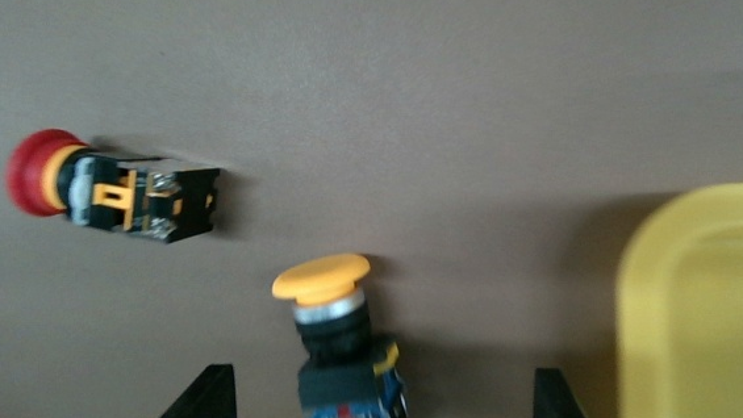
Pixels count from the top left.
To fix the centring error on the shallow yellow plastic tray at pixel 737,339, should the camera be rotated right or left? Right
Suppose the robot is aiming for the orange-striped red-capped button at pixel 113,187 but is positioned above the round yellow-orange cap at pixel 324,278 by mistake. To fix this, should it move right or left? Left
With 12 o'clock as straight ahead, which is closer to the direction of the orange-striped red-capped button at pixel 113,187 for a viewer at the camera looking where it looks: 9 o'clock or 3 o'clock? 9 o'clock
